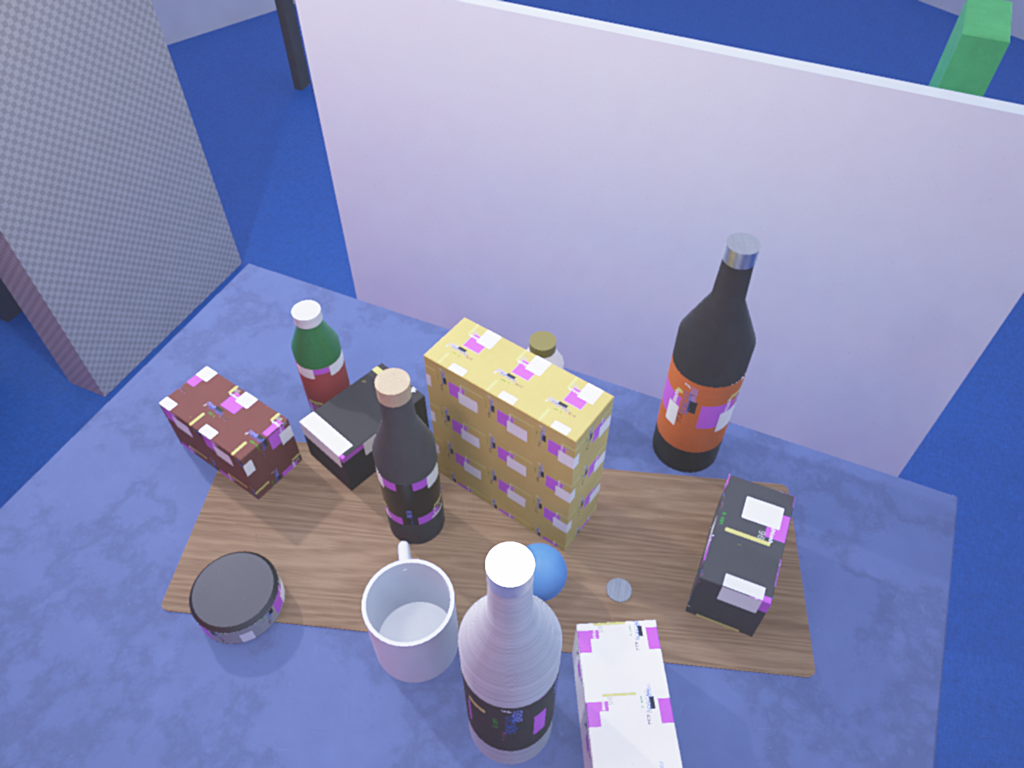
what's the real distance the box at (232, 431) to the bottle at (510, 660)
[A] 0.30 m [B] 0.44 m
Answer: [B] 0.44 m
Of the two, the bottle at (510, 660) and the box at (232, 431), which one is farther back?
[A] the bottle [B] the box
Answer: [B] the box
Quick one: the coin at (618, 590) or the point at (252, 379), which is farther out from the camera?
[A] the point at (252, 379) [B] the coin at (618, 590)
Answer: [A] the point at (252, 379)
